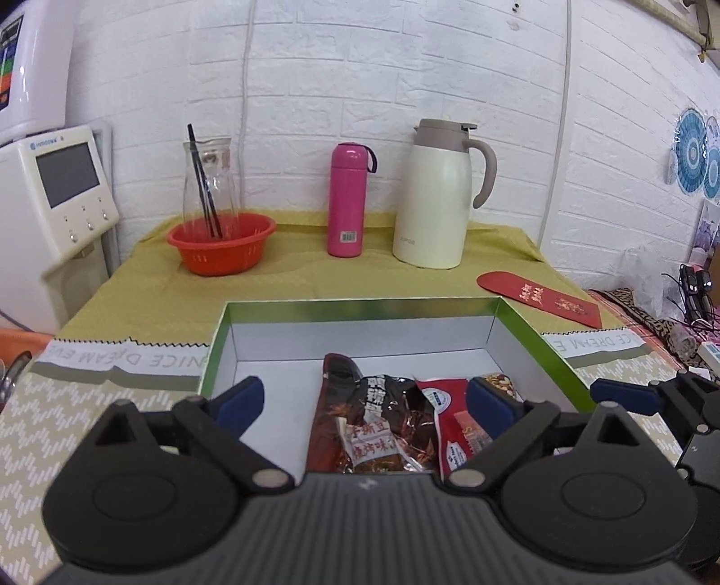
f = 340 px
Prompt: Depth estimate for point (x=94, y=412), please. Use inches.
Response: 8.4

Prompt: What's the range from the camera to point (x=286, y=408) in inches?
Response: 10.6

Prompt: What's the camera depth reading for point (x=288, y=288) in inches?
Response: 18.5

